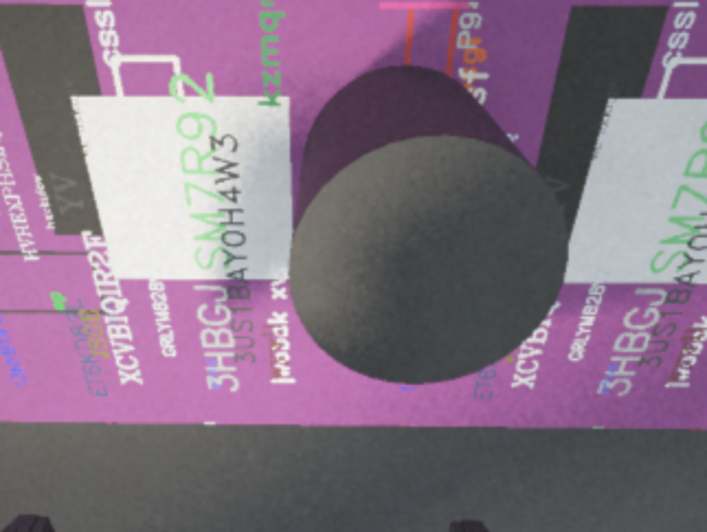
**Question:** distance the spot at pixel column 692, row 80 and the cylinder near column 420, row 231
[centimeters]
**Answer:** about 8.3 centimeters

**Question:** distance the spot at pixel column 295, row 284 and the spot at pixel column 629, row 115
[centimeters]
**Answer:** about 9.0 centimeters

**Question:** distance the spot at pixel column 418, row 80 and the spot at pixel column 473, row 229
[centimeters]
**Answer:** about 4.0 centimeters

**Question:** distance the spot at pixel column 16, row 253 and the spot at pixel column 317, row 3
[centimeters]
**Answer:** about 9.7 centimeters

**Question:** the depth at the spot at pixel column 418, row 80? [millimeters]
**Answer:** about 119 millimeters

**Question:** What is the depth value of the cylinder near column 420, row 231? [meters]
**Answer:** about 0.093 meters

